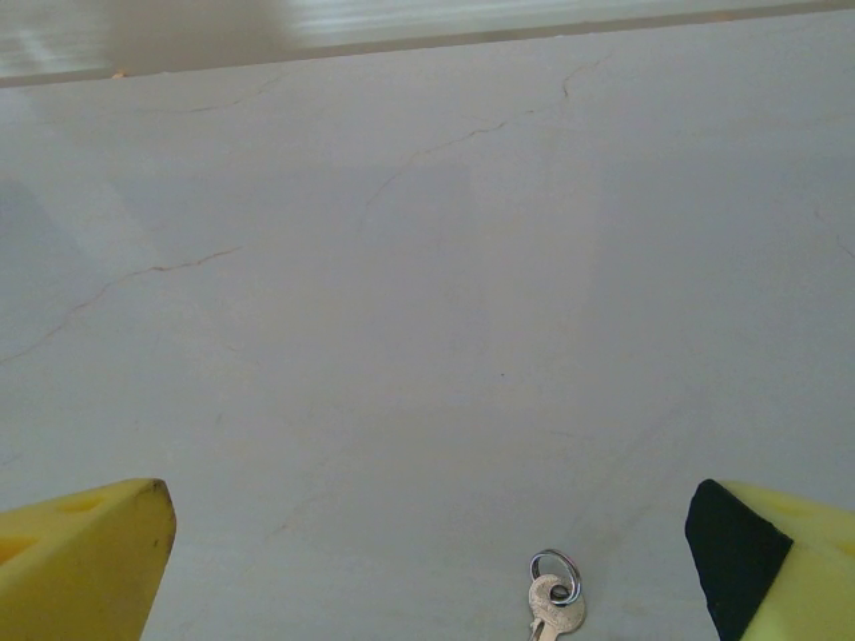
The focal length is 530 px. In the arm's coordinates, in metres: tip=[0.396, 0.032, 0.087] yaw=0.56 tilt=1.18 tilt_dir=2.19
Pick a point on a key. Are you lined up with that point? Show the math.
Key: pixel (552, 609)
Going straight down, the gripper lands at: (468, 605)
Error right in the picture ≈ 0.022 m
Error up in the picture ≈ -0.002 m
Picture right, in the arm's axes = (cos(yaw), sin(yaw)) = (cos(0.56), sin(0.56)) = (0.847, 0.531)
Picture up, in the arm's axes = (-sin(yaw), cos(yaw)) = (-0.531, 0.847)
Move = error right × picture right + error up × picture up = 0.022 × (0.847, 0.531) + (-0.002) × (-0.531, 0.847) = (0.020, 0.010) m
Goal = tip + move = (0.396, 0.032) + (0.020, 0.010) = (0.416, 0.042) m
Distance to move = √(0.020² + 0.010²) = 0.022 m
Lined up (within 0.02 m)? 0.022 ≥ 0.02, so no
